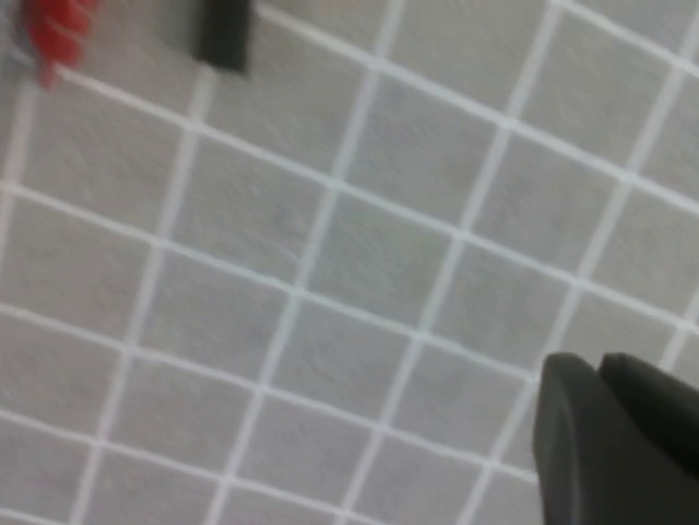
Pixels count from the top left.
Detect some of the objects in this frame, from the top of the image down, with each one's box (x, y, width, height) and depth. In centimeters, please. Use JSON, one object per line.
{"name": "black plastic object", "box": [196, 0, 56, 73], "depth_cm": 20.4}
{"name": "red object", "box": [23, 0, 73, 88], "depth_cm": 19.8}

